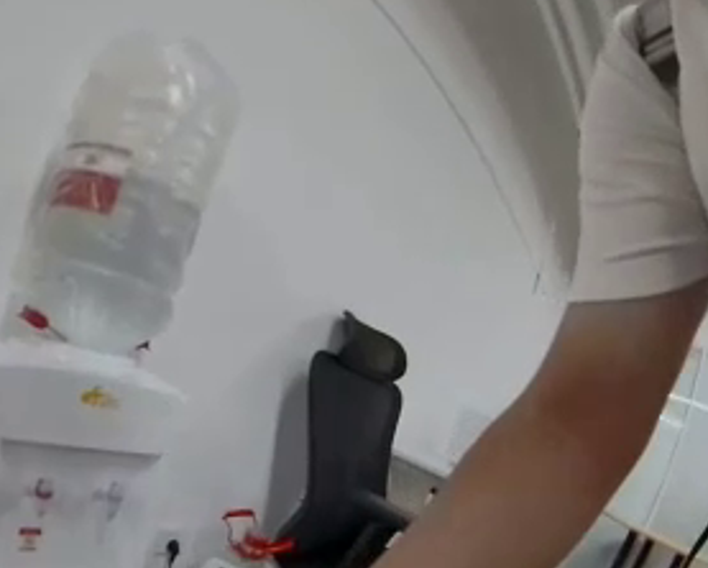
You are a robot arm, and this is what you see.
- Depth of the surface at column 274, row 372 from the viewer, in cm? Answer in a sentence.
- The surface at column 274, row 372 is at a depth of 104.2 cm.
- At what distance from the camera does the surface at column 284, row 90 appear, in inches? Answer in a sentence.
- The distance between the lens and the surface at column 284, row 90 is 40.8 in.
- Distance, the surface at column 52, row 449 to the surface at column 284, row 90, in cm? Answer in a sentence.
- In the real scene, the surface at column 52, row 449 and the surface at column 284, row 90 are separated by 100.7 cm, point to point.
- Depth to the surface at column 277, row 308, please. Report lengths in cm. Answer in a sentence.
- The surface at column 277, row 308 sits 104.0 cm from the camera.
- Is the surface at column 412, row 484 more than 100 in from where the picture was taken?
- no
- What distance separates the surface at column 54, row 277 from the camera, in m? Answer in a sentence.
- Relative to the camera, the surface at column 54, row 277 sits at a depth of 0.442 m.
